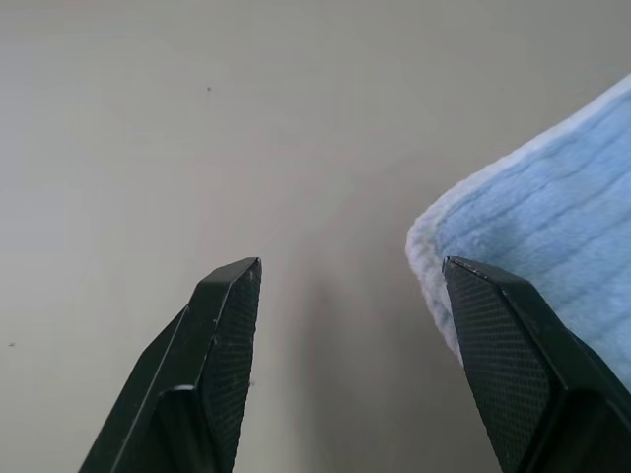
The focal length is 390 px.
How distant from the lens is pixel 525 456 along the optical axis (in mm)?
64

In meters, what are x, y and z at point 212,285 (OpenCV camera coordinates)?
(-0.020, 0.009, 0.077)

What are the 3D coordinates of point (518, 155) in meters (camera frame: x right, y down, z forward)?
(0.062, -0.026, 0.118)

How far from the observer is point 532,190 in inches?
4.55

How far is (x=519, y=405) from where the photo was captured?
0.066 meters

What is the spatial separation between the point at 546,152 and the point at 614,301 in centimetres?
4.8

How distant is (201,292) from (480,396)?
6.1 centimetres

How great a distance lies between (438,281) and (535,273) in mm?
27

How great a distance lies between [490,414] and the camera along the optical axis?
0.077 metres

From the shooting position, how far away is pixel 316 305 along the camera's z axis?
0.139 meters

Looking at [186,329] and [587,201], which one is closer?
[186,329]

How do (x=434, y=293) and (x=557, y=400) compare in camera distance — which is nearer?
(x=557, y=400)

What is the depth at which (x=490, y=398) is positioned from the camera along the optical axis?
0.077 metres

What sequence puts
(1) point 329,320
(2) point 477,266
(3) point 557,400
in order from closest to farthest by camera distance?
1. (3) point 557,400
2. (2) point 477,266
3. (1) point 329,320

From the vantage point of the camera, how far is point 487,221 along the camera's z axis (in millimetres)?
114

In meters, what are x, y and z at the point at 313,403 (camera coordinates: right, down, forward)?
(-0.001, 0.051, 0.121)

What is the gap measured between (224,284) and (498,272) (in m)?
0.057

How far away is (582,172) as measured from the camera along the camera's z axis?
0.118 metres

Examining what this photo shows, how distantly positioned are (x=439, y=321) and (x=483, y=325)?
0.029 metres

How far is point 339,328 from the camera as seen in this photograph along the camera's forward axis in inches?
5.19

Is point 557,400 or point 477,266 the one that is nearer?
point 557,400

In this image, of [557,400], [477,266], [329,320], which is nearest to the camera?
[557,400]

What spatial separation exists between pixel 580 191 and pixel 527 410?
79mm
